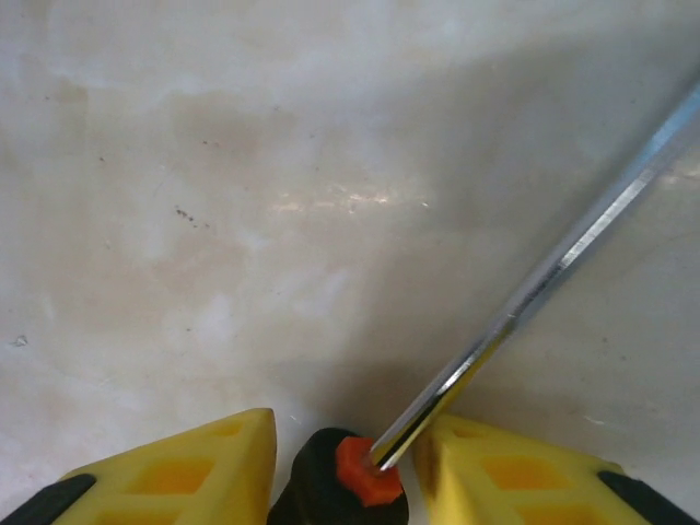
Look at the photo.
Operator: To slide the shaft to the nearest side edge of the photo, which way should it move, right or left?
[A] right [B] left
Robot: A
Operator: Suppose the gripper grabbed at its current spot and missed the shaft; from the camera's view, was the shaft to the right or left of the miss?
[A] left [B] right
Robot: B
